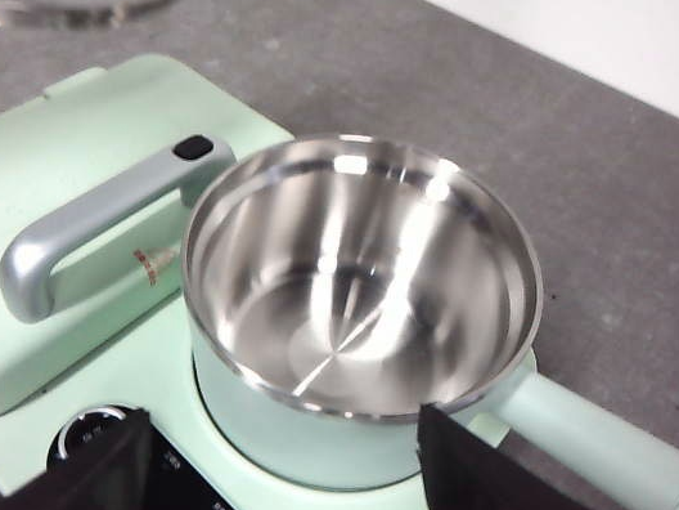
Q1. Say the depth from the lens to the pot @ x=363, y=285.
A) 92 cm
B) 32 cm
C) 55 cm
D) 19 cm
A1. B) 32 cm

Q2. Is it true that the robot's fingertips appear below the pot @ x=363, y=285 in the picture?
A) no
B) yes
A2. B) yes

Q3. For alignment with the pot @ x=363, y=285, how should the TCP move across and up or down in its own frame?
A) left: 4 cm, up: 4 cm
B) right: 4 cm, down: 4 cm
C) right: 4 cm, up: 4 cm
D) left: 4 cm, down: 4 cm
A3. B) right: 4 cm, down: 4 cm

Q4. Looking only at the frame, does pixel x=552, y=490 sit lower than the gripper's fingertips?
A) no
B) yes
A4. B) yes

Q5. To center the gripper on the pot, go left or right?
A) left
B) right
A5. B) right

